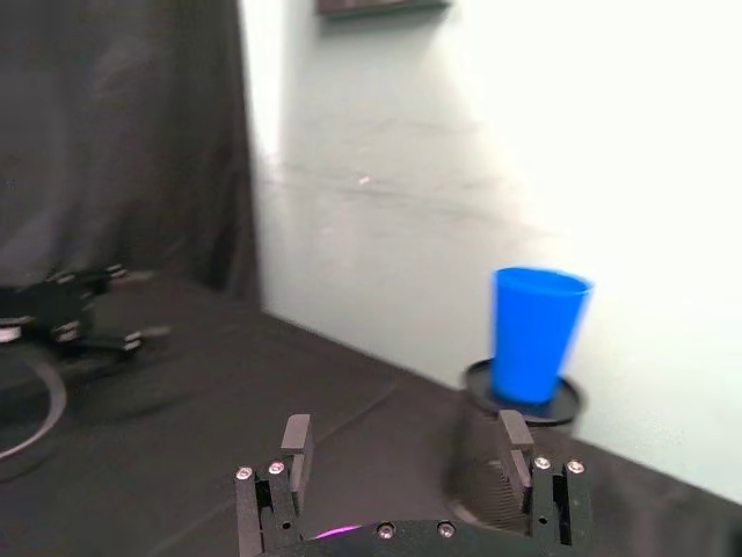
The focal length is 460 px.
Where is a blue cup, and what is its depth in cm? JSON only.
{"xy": [539, 302], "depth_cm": 27.9}
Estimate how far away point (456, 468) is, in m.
0.34
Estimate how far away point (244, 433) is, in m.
0.41
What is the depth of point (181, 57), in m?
0.81
